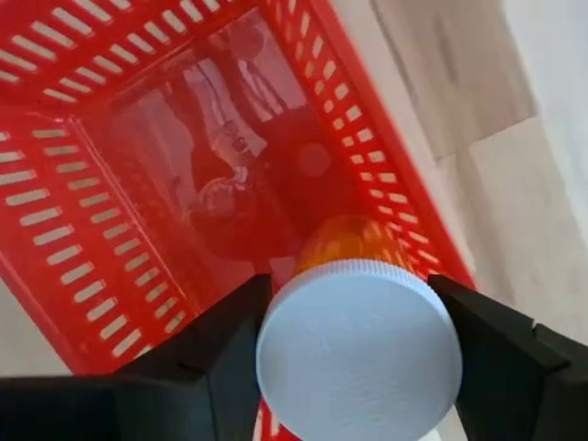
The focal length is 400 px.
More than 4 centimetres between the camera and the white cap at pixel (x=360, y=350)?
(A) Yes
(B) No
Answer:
A
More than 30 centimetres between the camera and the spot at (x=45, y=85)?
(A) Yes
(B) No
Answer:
B
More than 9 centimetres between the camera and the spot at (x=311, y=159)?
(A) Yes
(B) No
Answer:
A
